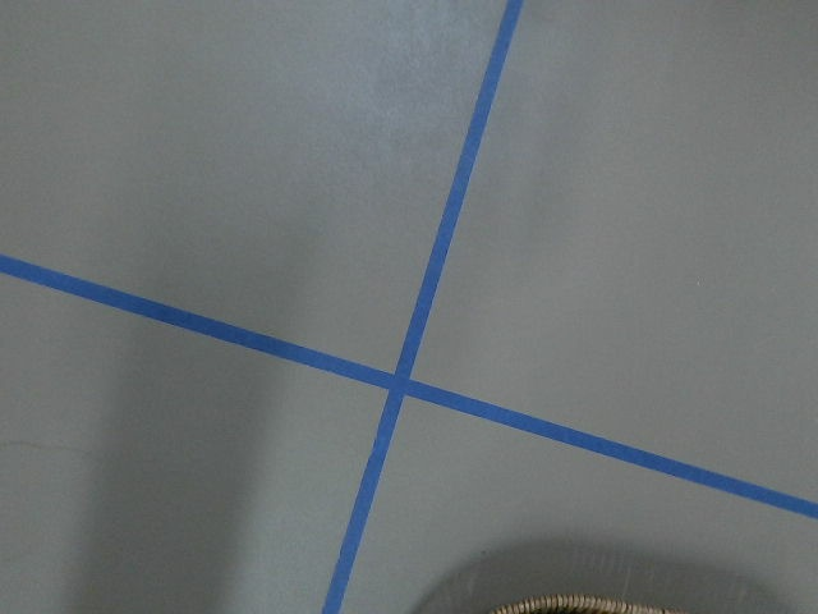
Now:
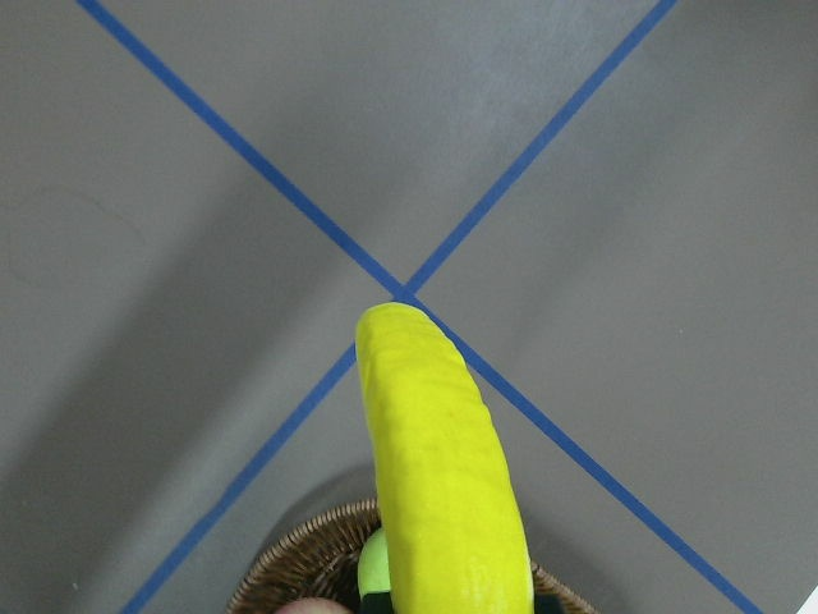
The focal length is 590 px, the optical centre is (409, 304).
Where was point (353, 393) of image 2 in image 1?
[393, 510]
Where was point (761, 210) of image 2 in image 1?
[722, 123]
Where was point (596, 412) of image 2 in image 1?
[652, 409]
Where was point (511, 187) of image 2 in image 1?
[459, 219]
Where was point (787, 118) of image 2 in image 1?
[705, 17]
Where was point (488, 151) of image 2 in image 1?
[418, 193]
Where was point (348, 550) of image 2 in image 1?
out of view
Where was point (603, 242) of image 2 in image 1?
[579, 230]
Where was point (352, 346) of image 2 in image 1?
[368, 459]
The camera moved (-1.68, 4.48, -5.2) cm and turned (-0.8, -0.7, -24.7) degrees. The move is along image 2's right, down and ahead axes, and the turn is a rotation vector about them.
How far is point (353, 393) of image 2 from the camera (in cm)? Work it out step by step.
In image 1: (393, 510)
Lens distortion: small
With the camera's turn undone = (393, 510) rotated by (0.8, 0.7, 24.7) degrees = (318, 477)
Disparity in y = 477 - 393 = 84 px
Pixels from centre = 477 - 304 = 173 px
Depth = (focal length · move down - pixels from centre · move ahead) / disparity = (590 · 4.48 - 173 · (-5.2)) / 84 = (2643.2 - (-899.6)) / 84 = 3542.8 / 84 = 42.2 cm
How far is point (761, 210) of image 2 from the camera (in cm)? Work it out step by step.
In image 1: (722, 123)
Lens distortion: small
With the camera's turn undone = (722, 123) rotated by (0.8, 0.7, 24.7) degrees = (781, 264)
Disparity in y = 264 - 210 = 54 px
Pixels from centre = 264 - 304 = -40 px
Depth = (focal length · move down - pixels from centre · move ahead) / disparity = (590 · 4.48 - (-40) · (-5.2)) / 54 = (2643.2 - 208) / 54 = 2435.2 / 54 = 45.1 cm
